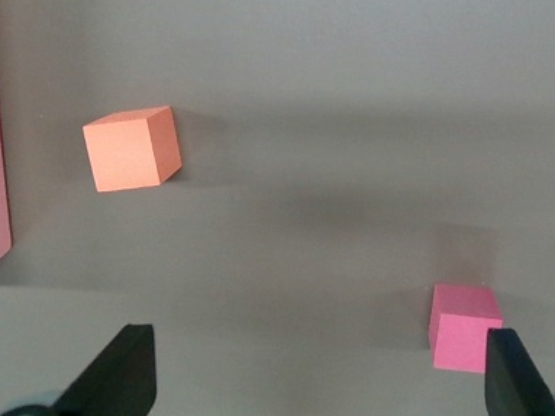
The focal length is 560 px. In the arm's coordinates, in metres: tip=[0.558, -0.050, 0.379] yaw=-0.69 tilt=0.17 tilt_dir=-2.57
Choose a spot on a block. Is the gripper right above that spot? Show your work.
Block: at (132, 147)
Going straight down, the gripper lands at: (367, 94)
Gap right in the image ≈ -0.206 m
Gap up in the image ≈ -0.032 m
Image right, in the arm's axes = (cos(yaw), sin(yaw)) = (cos(-0.69), sin(-0.69)) = (0.771, -0.637)
Image up, in the arm's axes = (-sin(yaw), cos(yaw)) = (0.637, 0.771)
Move = gap right × image right + gap up × image up = -0.206 × (0.771, -0.637) + (-0.032) × (0.637, 0.771) = (-0.179, 0.107) m
Goal = tip + move = (0.558, -0.050) + (-0.179, 0.107) = (0.379, 0.057) m
Length of the move = √((-0.179)² + 0.107²) = 0.209 m
Lined up (within 0.02 m)? 0.209 ≥ 0.02, so no
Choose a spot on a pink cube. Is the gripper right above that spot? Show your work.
Pink cube: at (464, 310)
Going straight down, the gripper lands at: (367, 94)
Gap right in the image ≈ 0.091 m
Gap up in the image ≈ -0.201 m
Image right, in the arm's axes = (cos(yaw), sin(yaw)) = (cos(-0.69), sin(-0.69)) = (0.771, -0.637)
Image up, in the arm's axes = (-sin(yaw), cos(yaw)) = (0.637, 0.771)
Move = gap right × image right + gap up × image up = 0.091 × (0.771, -0.637) + (-0.201) × (0.637, 0.771) = (-0.058, -0.213) m
Goal = tip + move = (0.558, -0.050) + (-0.058, -0.213) = (0.500, -0.263) m
Length of the move = √((-0.058)² + (-0.213)²) = 0.221 m
Lined up (within 0.02 m)? 0.221 ≥ 0.02, so no
